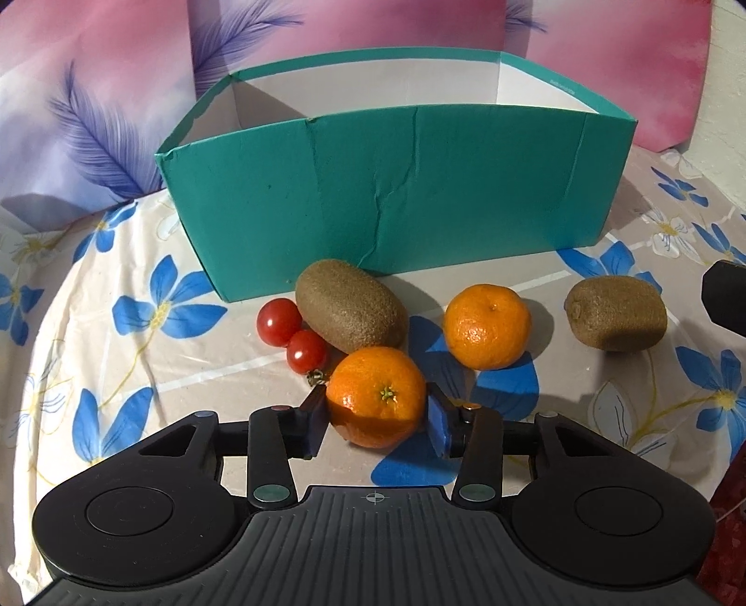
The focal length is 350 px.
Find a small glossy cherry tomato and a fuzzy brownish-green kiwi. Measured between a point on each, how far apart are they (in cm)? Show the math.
Small glossy cherry tomato: pixel (278, 320), depth ≈ 17.8 cm
Fuzzy brownish-green kiwi: pixel (355, 314), depth ≈ 16.0 cm
Offset across the image ≈ 4.2 cm
Depth offset = 17.8 - 16.0 = 1.8 cm
Total distance = √(offset across the image² + depth offset²) = √(4.2² + 1.8²) = 4.6 cm
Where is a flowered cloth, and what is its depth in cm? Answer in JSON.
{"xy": [117, 337], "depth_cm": 20.0}
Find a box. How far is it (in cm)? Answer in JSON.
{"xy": [387, 161], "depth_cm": 15.7}
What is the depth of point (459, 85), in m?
0.306
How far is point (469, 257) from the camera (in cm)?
22.0
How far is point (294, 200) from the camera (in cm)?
16.5
